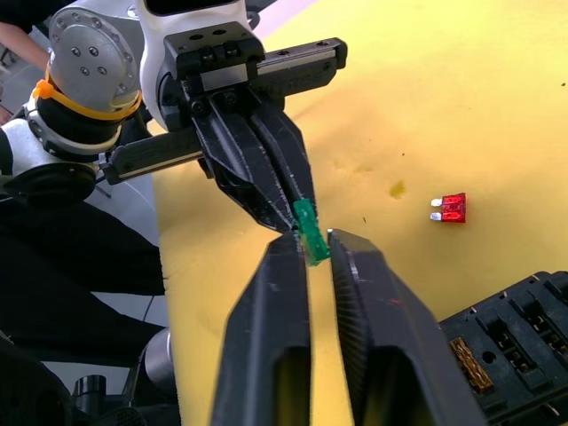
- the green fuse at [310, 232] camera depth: 9.9 centimetres
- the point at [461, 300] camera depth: 17.4 centimetres
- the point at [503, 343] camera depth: 13.8 centimetres
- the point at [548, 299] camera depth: 13.6 centimetres
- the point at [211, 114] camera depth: 13.9 centimetres
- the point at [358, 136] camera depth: 27.1 centimetres
